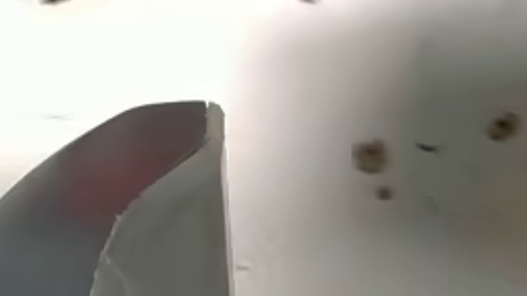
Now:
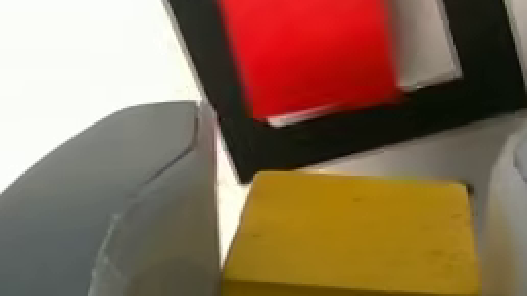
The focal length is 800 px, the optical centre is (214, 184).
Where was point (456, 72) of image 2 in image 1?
out of view
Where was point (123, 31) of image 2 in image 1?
out of view
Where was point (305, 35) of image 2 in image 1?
out of view
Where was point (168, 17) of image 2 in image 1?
out of view
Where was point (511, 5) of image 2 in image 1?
out of view
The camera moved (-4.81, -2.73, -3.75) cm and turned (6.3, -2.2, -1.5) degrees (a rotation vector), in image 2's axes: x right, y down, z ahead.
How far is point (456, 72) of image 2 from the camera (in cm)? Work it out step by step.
In image 1: out of view, so can't triangulate
Depth ≈ 24.3 cm
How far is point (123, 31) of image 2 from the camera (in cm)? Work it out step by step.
In image 1: out of view, so can't triangulate
Depth ≈ 25.9 cm
